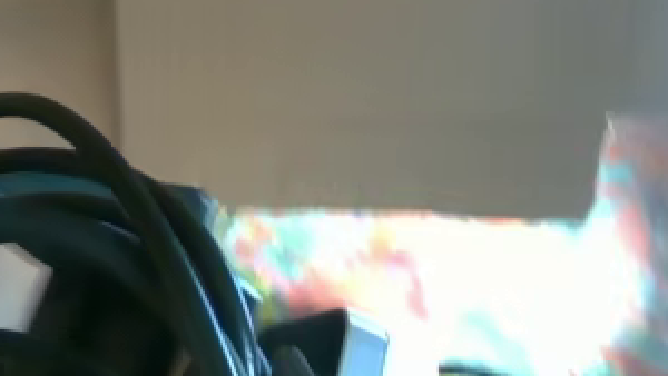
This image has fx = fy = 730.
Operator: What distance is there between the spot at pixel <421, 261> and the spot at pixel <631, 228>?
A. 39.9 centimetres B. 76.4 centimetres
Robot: B. 76.4 centimetres
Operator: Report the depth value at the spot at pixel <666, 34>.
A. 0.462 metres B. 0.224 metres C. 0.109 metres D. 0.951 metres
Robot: D. 0.951 metres
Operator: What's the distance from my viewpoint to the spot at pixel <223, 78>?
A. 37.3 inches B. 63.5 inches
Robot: A. 37.3 inches
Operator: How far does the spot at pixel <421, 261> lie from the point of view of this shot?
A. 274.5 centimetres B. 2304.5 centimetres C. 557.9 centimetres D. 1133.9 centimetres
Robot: A. 274.5 centimetres
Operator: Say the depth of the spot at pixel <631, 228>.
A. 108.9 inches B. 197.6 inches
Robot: A. 108.9 inches
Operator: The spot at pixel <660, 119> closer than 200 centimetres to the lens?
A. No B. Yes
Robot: B. Yes
